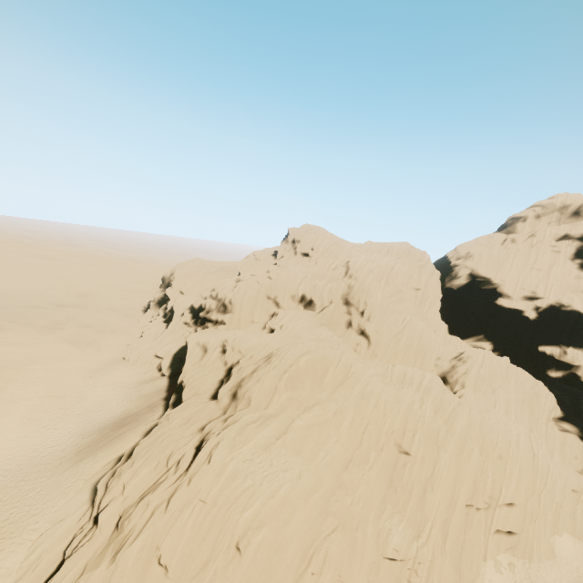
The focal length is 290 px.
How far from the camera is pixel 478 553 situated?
25359 mm

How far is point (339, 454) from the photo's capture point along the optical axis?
21969mm

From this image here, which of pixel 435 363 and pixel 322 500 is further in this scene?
pixel 435 363

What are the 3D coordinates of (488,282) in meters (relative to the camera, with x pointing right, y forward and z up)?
(31.74, 46.91, 1.39)

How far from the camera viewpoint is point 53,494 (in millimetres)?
22234

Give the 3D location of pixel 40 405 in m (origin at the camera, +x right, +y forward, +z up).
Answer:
(-26.77, 31.09, -12.19)

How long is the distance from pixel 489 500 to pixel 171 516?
27.8m

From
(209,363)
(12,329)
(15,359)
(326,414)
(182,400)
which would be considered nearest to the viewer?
(326,414)

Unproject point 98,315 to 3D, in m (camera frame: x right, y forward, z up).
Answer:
(-42.71, 64.62, -5.35)

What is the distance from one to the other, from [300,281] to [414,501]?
27564 millimetres

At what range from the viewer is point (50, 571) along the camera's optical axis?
1725 centimetres

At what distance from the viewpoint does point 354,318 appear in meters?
40.5

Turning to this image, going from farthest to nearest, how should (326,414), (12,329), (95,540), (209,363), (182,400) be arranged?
(12,329), (209,363), (182,400), (326,414), (95,540)

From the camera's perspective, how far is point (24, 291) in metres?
79.1

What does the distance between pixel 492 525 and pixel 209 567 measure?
26452 mm

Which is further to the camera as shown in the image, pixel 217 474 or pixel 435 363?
pixel 435 363

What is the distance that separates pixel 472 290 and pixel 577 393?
62.6 ft

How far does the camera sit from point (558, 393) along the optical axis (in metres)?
39.4

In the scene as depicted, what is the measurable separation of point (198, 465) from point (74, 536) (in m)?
9.96

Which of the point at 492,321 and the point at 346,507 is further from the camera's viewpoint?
the point at 492,321

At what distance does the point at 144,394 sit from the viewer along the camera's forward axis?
36.6 metres

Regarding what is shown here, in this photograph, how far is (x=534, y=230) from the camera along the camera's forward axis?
4991cm

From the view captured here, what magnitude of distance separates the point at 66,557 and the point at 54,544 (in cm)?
261
